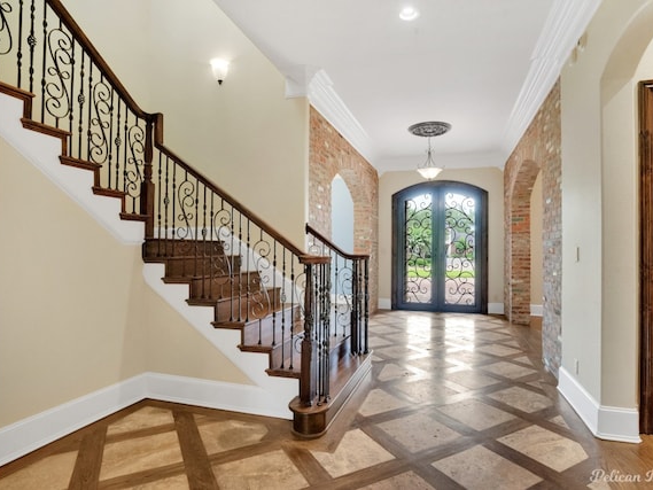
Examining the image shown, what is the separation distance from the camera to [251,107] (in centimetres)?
444

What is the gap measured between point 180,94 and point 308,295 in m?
3.53

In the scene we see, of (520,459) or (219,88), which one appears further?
(219,88)

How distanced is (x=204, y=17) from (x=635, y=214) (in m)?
4.91

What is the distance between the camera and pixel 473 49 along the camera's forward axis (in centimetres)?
343

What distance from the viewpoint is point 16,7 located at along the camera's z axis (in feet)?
11.4

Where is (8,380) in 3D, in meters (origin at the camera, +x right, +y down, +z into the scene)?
(-1.93, 0.82, 2.32)

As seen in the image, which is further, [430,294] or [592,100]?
[430,294]

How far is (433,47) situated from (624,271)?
2.43 metres

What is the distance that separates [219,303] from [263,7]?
2341 mm

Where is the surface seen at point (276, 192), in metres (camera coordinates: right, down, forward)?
(-0.58, -0.61, 4.34)

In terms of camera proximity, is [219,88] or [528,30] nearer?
[528,30]

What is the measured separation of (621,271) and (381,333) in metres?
3.52

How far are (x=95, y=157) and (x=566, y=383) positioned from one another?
204 inches

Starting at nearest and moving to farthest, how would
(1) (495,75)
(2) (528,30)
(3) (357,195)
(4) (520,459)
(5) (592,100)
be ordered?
(4) (520,459), (5) (592,100), (2) (528,30), (1) (495,75), (3) (357,195)

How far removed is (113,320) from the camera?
2.98 meters

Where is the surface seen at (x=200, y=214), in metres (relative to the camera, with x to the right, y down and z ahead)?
(-1.59, -0.39, 4.76)

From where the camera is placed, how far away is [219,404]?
9.74 ft

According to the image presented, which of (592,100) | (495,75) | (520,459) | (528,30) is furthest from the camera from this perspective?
(495,75)

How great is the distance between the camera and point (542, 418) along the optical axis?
275 centimetres

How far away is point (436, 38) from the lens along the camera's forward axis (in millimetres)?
3260

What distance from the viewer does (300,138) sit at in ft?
13.9

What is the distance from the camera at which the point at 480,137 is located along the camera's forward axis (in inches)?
241
